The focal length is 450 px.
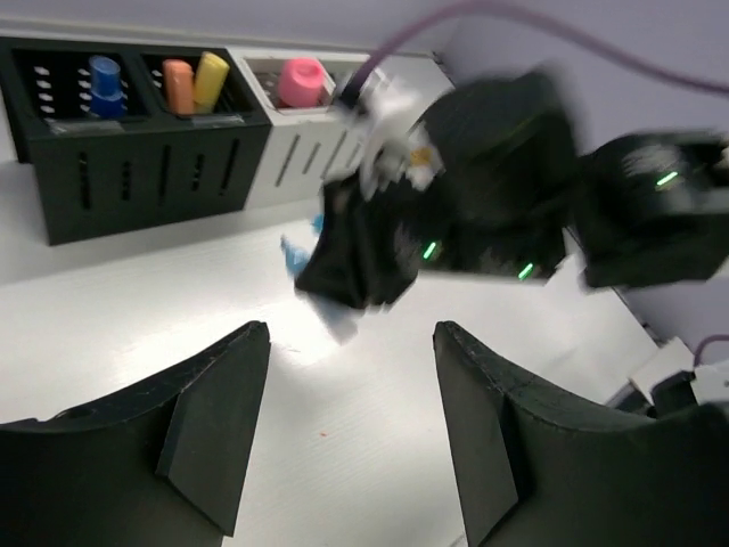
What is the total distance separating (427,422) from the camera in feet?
1.514

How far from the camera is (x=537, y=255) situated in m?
0.250

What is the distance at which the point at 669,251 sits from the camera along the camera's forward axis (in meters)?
0.213

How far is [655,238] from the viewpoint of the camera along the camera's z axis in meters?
0.215

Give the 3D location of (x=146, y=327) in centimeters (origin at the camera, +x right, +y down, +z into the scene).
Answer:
(-19.5, 4.2, 39.0)

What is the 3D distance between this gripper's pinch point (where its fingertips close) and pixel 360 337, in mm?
334

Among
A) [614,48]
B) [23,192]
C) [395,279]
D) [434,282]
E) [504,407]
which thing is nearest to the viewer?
[504,407]

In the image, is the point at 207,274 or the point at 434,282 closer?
the point at 207,274

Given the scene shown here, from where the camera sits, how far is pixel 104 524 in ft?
0.208

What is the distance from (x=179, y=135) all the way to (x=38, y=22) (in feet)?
1.193

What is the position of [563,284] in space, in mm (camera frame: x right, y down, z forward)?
(304, 7, 690)

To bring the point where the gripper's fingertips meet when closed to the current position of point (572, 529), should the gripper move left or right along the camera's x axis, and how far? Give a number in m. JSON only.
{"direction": "right", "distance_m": 0.032}

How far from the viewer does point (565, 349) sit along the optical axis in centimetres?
61.3

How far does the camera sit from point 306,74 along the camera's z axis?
0.434 meters

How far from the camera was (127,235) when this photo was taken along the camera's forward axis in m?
0.426

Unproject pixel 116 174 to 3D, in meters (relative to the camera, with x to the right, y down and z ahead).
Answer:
(-0.204, -0.085, 0.359)

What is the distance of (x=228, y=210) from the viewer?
19.04 inches

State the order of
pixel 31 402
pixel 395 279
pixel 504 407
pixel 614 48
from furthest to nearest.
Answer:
pixel 614 48 > pixel 31 402 > pixel 395 279 > pixel 504 407

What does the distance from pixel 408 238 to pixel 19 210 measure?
1.171ft

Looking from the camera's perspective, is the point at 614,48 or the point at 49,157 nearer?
the point at 49,157

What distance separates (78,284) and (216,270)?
0.393 ft

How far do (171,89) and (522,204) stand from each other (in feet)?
1.117

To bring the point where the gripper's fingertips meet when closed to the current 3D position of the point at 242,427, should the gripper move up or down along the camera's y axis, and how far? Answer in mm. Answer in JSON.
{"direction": "down", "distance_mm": 23}

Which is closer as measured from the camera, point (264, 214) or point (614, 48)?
point (264, 214)

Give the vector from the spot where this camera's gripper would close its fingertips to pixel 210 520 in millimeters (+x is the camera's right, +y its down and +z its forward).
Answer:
(-28, 36, -53)

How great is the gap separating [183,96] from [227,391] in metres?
0.384

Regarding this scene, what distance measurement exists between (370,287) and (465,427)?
0.209 meters
